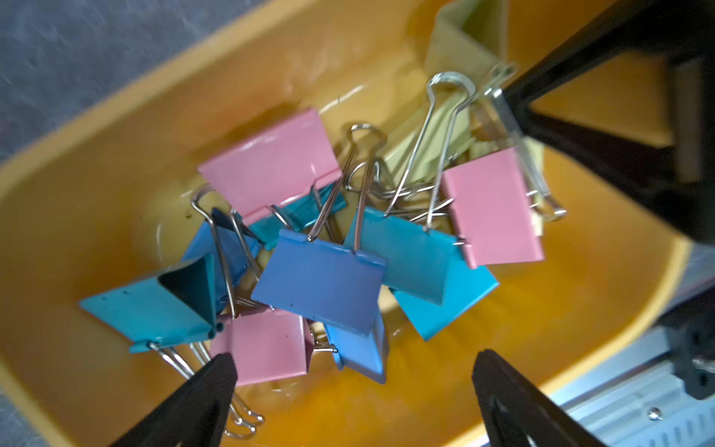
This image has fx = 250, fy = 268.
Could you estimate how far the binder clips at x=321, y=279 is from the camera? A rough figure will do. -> ~4 inches
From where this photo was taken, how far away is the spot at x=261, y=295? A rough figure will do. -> ~4 inches
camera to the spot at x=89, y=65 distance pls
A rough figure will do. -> ~5 inches
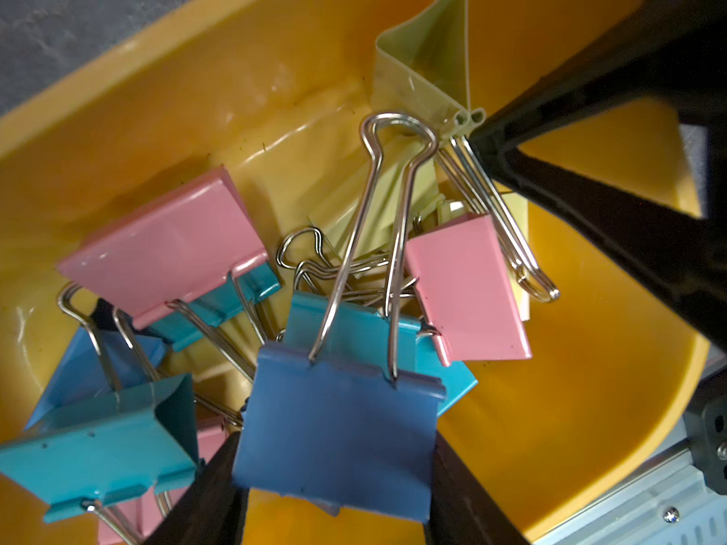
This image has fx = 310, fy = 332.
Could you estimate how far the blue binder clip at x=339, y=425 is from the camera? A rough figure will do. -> ~3 inches
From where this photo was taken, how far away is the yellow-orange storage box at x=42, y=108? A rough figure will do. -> ~2 inches
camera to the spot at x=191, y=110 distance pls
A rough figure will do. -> ~3 inches
